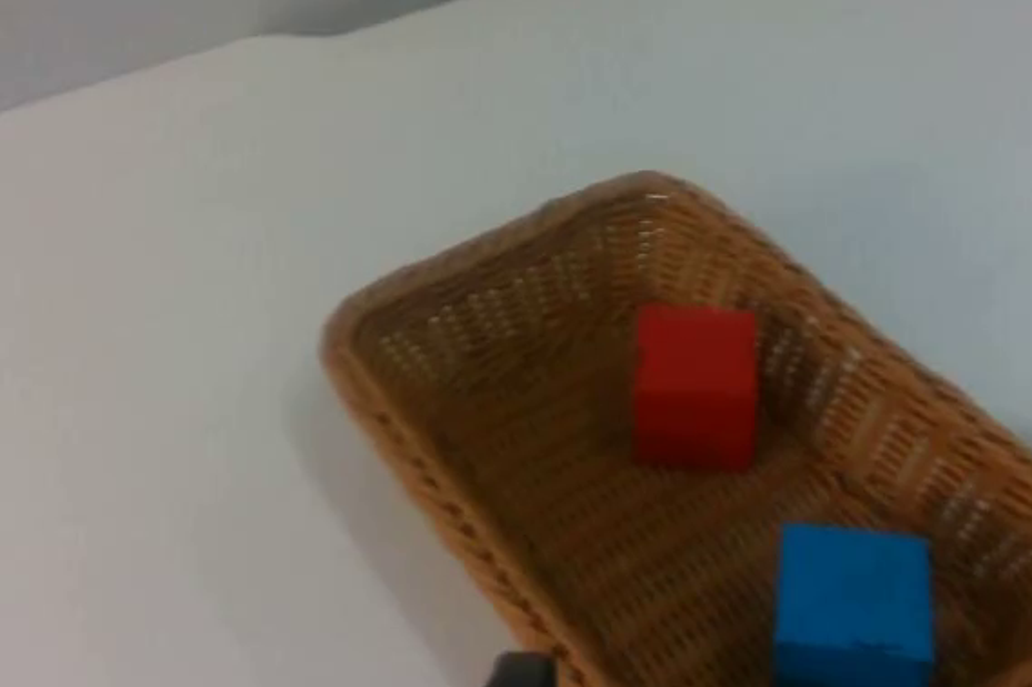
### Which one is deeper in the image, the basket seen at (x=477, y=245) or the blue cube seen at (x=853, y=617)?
The basket

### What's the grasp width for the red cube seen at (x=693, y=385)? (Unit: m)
0.050 metres

